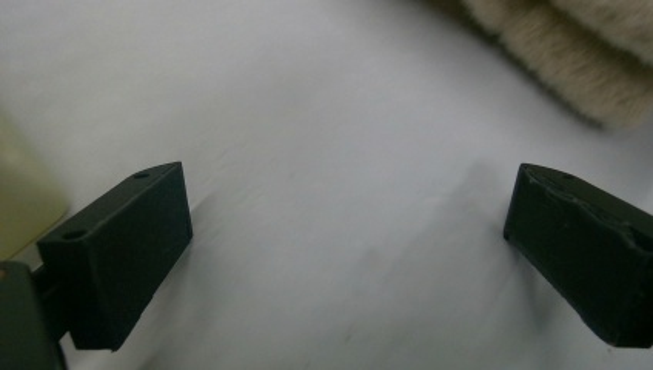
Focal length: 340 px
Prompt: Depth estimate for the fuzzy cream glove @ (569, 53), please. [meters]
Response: about 0.110 m

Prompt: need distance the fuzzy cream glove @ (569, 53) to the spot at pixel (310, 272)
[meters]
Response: about 0.110 m

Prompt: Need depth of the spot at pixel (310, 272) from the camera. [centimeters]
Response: about 9.5 cm

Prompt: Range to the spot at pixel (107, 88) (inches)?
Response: about 4.7 in

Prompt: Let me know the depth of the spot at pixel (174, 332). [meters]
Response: about 0.088 m

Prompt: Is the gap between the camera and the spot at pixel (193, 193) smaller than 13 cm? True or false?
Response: true

